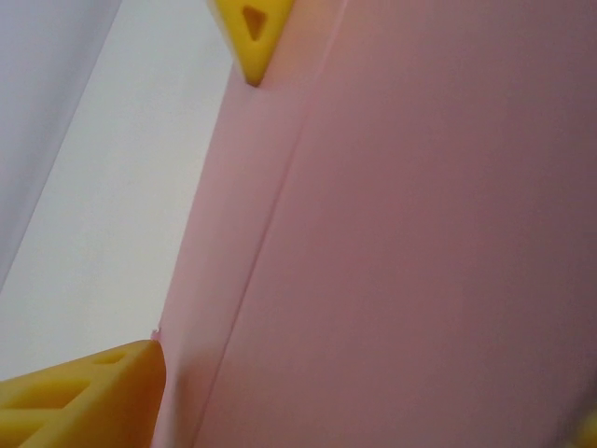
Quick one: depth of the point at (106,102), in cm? approximately 41.9 centimetres
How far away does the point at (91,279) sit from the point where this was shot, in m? approximately 0.338 metres
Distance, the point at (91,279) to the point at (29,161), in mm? approximately 241 millimetres
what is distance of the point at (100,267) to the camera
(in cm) approximately 33.7 centimetres
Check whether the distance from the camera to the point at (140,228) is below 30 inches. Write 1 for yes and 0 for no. 1
